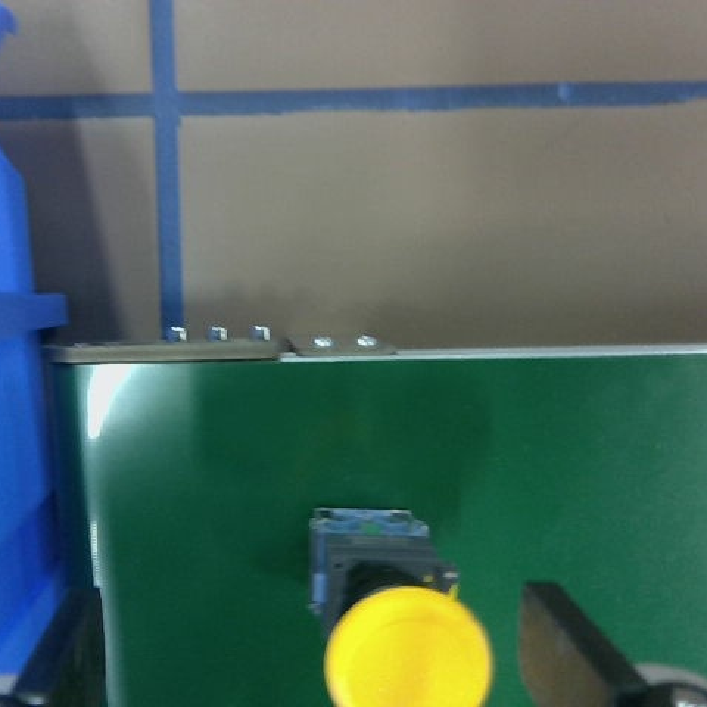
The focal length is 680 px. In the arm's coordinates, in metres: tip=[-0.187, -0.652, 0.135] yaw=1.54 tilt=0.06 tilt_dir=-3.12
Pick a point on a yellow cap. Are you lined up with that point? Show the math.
Yellow cap: pixel (407, 647)
Spot straight below the gripper: (292, 513)
Gap right in the picture ~ 0.026 m
Gap up in the picture ~ -0.016 m
Picture right, in the arm's axes = (cos(yaw), sin(yaw)) = (cos(1.54), sin(1.54)) = (0.031, 1.000)
Picture up, in the arm's axes = (-sin(yaw), cos(yaw)) = (-1.000, 0.031)
Move = gap right * picture right + gap up * picture up = 0.026 * (0.031, 1.000) + (-0.016) * (-1.000, 0.031) = (0.017, 0.026) m
Target = tip + move = (-0.187, -0.652) + (0.017, 0.026) = (-0.170, -0.626) m
Length of the move = sqrt(0.017**2 + 0.026**2) = 0.031 m
Lined up (within 0.02 m)? 0.031 >= 0.02, so no
